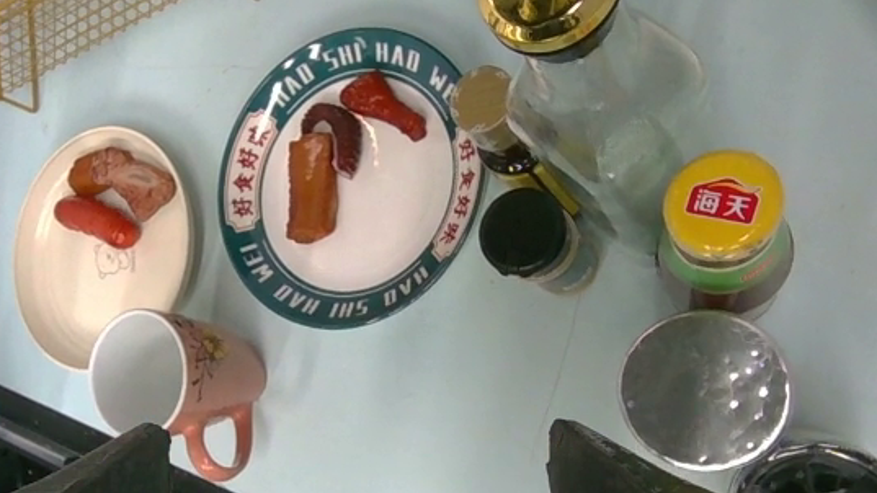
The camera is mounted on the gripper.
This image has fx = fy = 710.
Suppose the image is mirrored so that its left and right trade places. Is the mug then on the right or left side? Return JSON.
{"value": "right"}

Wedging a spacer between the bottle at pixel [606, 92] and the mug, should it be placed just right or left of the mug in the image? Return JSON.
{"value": "right"}

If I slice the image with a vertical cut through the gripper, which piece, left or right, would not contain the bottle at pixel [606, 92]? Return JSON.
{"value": "left"}

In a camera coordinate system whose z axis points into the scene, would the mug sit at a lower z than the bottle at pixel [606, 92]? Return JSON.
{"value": "no"}

